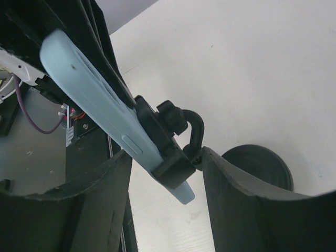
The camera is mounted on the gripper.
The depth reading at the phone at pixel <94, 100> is 3.5 in.
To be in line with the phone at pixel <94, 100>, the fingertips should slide 1.2 in left.
